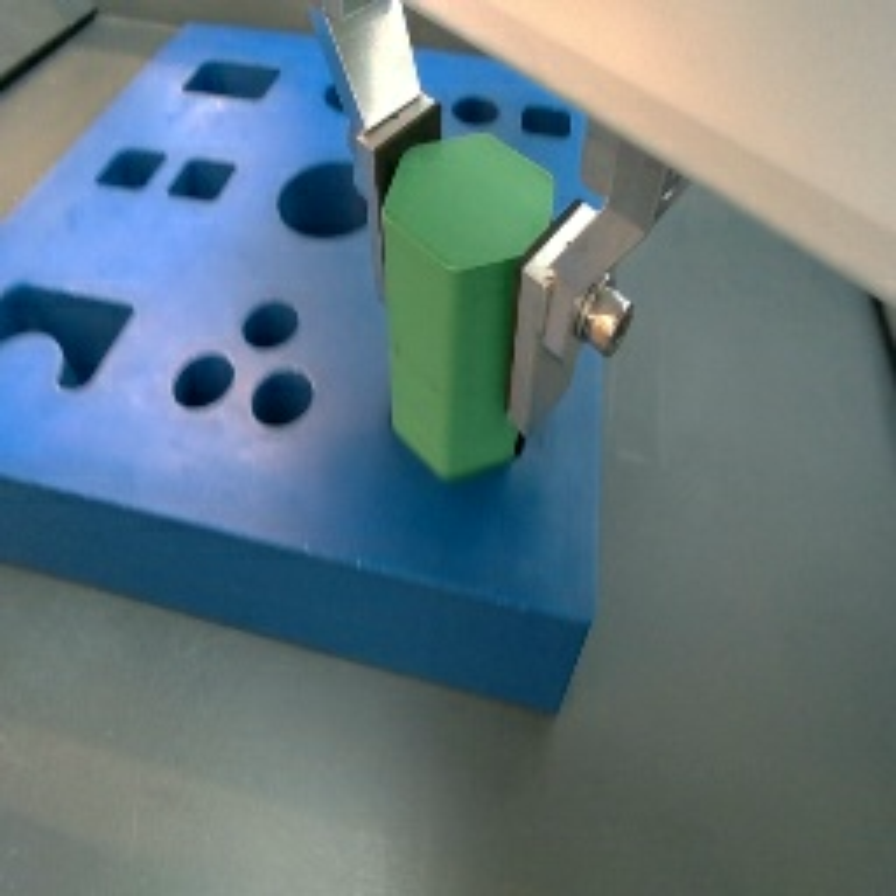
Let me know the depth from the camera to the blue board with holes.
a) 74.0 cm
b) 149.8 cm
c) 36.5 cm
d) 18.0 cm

d) 18.0 cm

